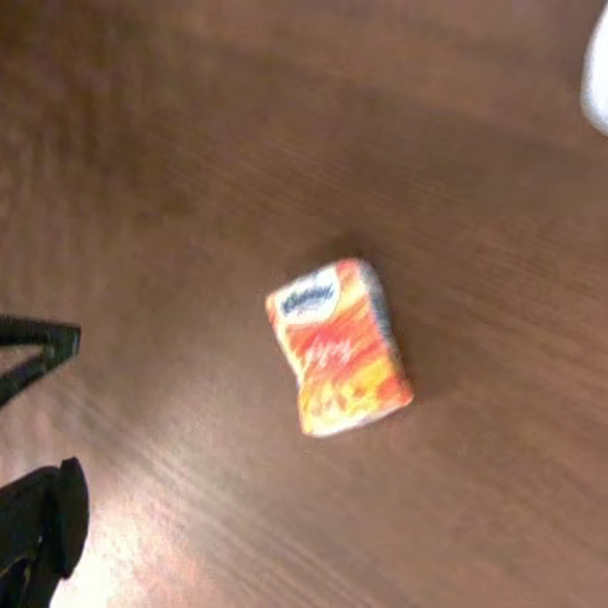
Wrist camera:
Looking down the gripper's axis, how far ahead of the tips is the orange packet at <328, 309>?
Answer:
17.0 centimeters.
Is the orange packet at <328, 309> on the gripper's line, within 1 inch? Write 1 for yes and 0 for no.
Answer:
0
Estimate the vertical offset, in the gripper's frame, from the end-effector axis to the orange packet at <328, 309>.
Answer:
Down: 4.4 centimeters.
